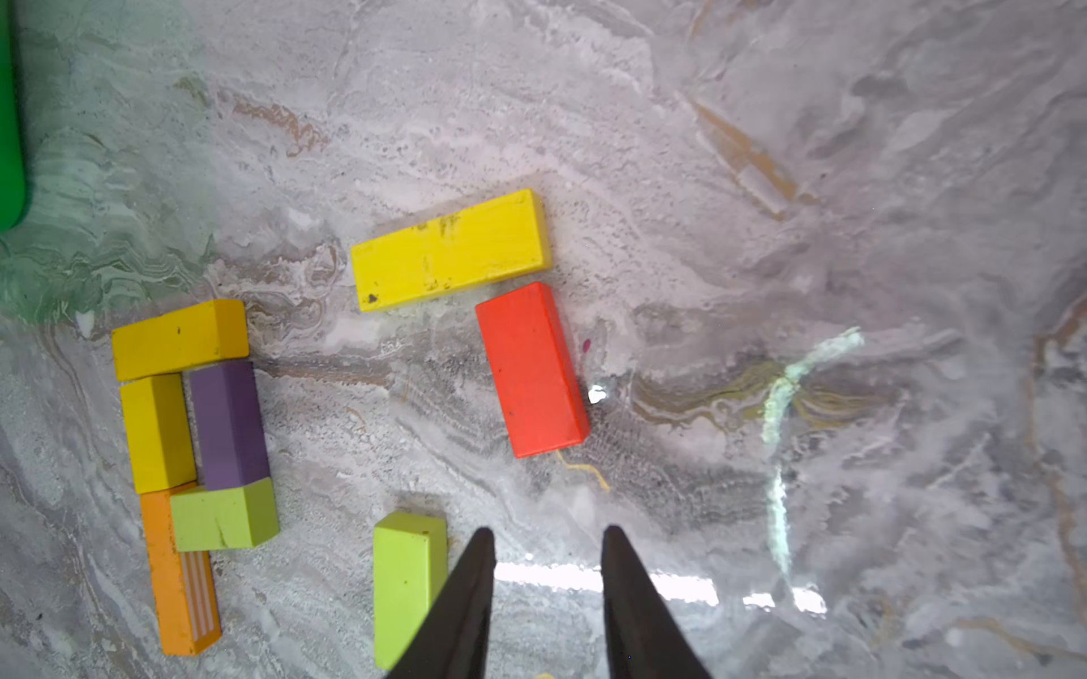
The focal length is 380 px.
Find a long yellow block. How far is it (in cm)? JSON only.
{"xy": [470, 248], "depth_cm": 15.4}
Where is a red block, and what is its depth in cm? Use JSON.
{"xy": [518, 317], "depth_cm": 14.8}
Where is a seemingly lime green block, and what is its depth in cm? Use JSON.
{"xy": [221, 519], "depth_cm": 20.1}
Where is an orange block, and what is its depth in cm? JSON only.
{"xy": [183, 585], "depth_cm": 21.3}
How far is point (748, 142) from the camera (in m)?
0.137
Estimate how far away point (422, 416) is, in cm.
18.0
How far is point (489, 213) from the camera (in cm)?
15.1
